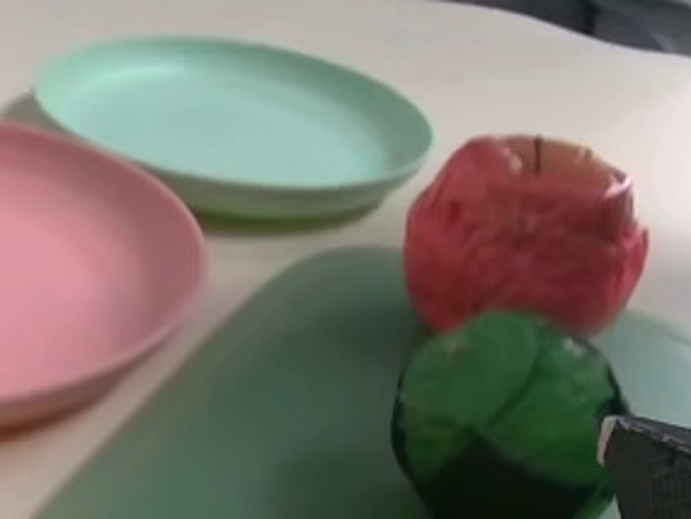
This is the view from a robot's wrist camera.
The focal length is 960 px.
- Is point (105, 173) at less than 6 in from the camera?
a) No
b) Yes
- a)
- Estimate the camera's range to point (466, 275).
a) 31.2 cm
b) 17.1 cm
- a)
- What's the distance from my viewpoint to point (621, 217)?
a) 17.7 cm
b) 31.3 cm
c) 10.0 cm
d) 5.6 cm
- b)
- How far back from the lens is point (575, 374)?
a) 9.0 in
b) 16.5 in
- a)
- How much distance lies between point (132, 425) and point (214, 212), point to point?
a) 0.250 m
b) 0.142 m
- b)
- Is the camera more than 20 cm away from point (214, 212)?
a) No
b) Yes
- b)
